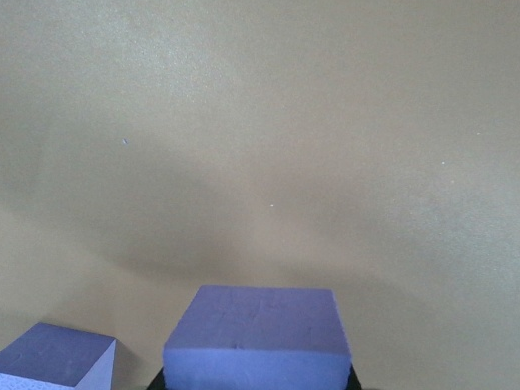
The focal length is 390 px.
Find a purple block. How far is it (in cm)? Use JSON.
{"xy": [258, 360], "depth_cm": 11.7}
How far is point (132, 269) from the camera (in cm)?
27.8
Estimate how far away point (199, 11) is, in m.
0.23
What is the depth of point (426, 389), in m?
0.30
